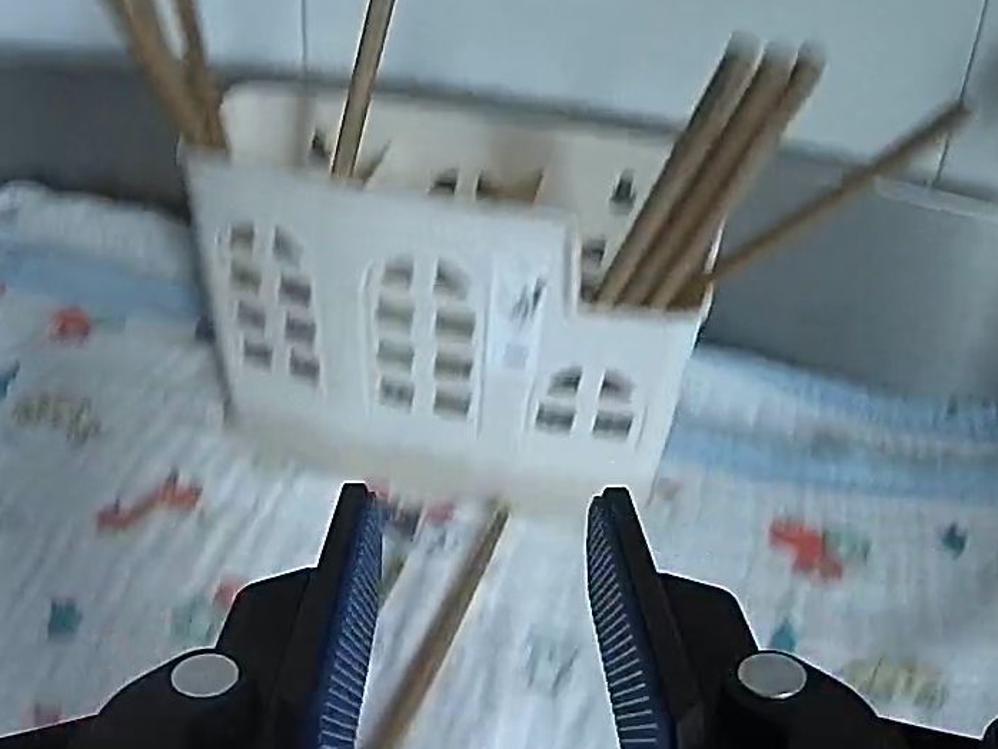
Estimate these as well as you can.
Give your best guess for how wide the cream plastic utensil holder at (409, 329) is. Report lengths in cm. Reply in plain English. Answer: The width of the cream plastic utensil holder at (409, 329) is 18.6 cm.
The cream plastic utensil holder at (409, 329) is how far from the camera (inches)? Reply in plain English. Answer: The range from the camera to the cream plastic utensil holder at (409, 329) is 12.4 in.
